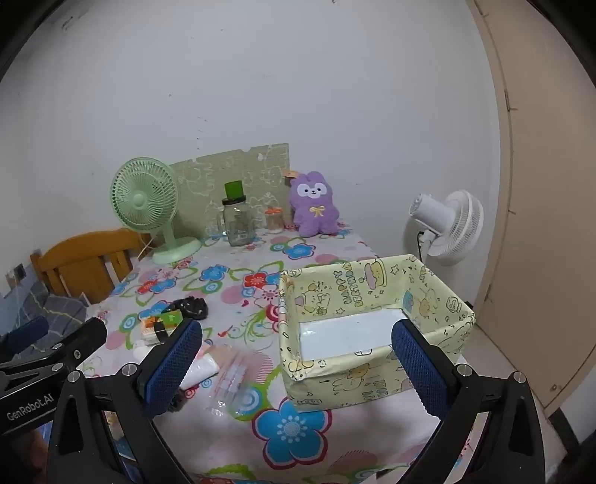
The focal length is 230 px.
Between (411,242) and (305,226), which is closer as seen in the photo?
(305,226)

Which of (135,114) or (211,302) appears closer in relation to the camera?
(211,302)

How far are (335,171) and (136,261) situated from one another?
2.777 feet

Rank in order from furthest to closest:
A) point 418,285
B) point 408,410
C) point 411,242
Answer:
point 411,242, point 418,285, point 408,410

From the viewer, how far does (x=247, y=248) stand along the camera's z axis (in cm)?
64.6

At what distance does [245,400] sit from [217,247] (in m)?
0.52

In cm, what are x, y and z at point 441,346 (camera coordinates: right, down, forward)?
(13.7, 8.7, 17.3)

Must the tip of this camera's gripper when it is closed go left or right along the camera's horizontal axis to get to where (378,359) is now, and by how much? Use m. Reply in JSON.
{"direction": "right", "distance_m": 0.067}

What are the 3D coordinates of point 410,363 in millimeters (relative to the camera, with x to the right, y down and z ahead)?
(49, 47, 82)

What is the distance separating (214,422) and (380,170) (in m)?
0.85

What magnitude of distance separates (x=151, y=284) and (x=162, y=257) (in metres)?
0.14

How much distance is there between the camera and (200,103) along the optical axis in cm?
59.0

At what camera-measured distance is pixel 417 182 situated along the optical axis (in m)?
0.79

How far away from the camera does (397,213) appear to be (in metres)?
0.83

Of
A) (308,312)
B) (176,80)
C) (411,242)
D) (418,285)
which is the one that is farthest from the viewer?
(411,242)

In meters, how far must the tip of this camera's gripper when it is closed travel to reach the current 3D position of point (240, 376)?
0.17

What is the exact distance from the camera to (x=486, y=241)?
92.0 cm

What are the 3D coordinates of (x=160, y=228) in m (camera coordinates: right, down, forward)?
(-0.383, -0.077, 0.566)

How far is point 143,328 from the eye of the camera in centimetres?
27.7

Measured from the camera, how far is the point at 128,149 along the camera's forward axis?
60.5 centimetres

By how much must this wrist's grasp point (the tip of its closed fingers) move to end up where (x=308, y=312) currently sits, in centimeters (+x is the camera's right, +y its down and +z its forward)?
(1.6, 4.4, 19.1)

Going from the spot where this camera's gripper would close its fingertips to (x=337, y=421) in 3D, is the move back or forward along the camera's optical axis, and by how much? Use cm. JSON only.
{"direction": "forward", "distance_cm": 6.5}

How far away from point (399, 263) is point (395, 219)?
0.61 metres

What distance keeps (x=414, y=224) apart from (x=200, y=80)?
0.97m

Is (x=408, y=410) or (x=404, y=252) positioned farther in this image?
(x=404, y=252)

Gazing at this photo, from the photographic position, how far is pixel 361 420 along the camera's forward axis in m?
0.19

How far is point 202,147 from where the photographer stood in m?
0.66
